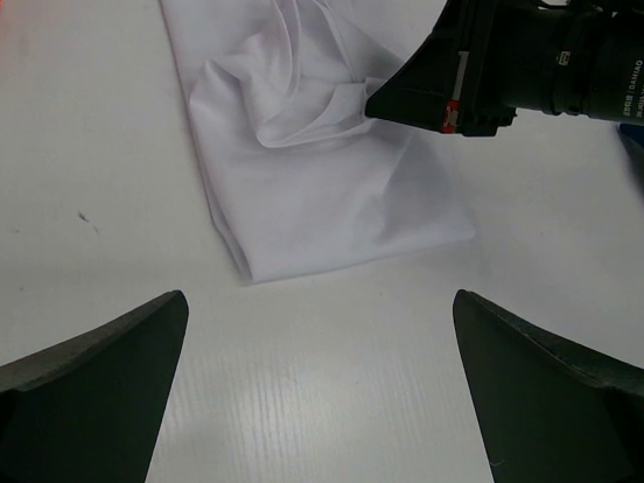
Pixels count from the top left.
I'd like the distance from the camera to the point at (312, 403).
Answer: 27.9 cm
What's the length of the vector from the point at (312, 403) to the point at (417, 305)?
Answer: 10.9 cm
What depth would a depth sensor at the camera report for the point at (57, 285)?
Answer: 24.6 cm
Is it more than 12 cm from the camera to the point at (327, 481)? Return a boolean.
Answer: true
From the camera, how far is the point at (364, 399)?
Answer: 29.4 cm
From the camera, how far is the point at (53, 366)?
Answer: 8.5 cm
